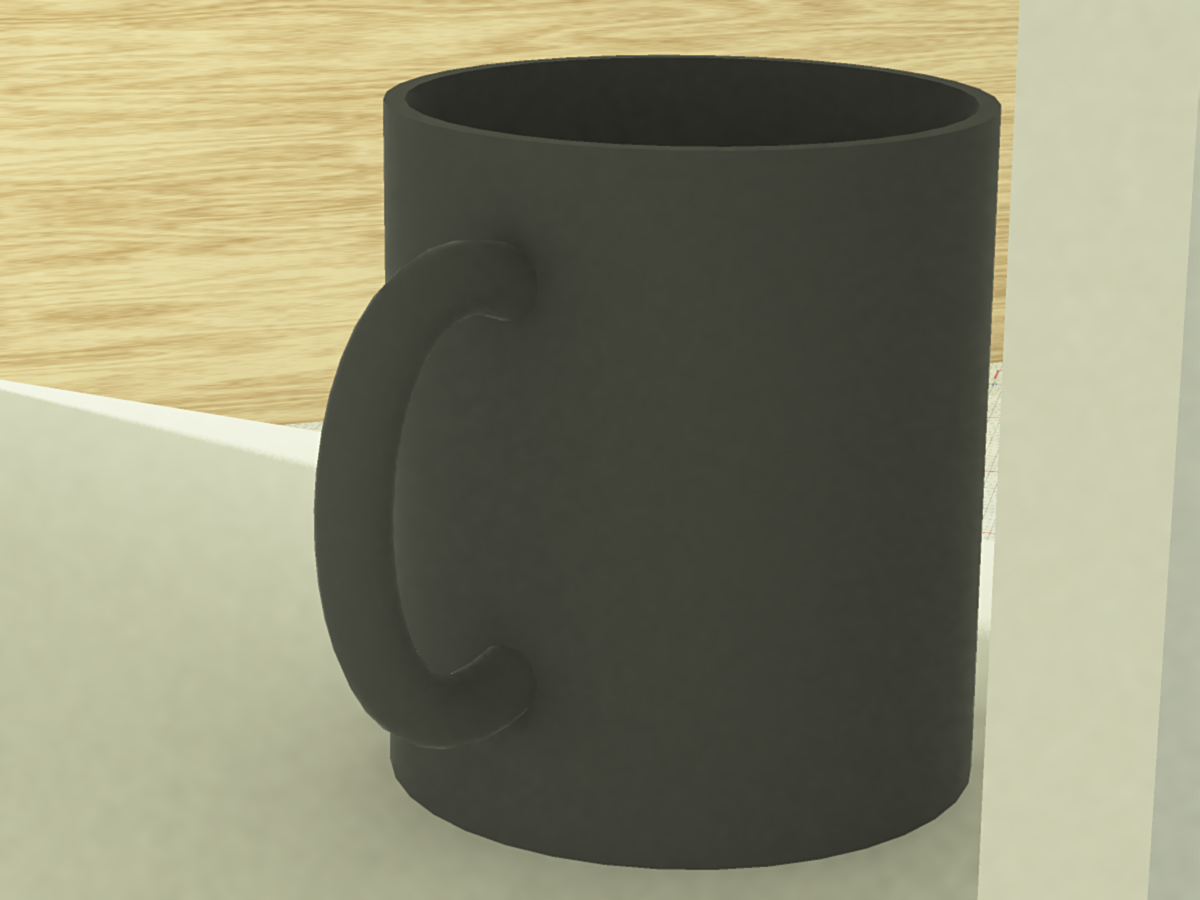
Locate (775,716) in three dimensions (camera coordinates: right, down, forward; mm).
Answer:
(24, 36, 398)

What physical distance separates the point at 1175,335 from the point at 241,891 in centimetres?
19.3

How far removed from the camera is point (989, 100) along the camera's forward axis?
0.42 metres

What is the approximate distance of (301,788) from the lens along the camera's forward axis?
429 mm

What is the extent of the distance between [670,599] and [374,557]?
4.5 cm

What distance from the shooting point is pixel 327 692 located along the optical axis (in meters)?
0.47

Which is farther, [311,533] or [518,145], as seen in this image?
[311,533]

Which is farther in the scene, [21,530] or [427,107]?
[21,530]

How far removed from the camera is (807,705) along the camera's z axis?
0.40 metres

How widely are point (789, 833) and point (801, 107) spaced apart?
117 mm

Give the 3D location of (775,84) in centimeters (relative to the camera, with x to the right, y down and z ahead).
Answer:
(2.7, -5.6, 45.5)

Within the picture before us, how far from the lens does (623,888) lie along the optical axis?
0.40 metres

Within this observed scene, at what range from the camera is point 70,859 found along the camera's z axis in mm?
404

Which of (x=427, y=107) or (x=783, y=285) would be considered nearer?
(x=783, y=285)

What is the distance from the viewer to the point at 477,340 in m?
0.39

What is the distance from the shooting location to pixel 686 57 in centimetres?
45.6

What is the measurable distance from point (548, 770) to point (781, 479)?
0.05m

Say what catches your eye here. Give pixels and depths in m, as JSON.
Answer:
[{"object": "mug", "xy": [670, 454], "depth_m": 0.387}]
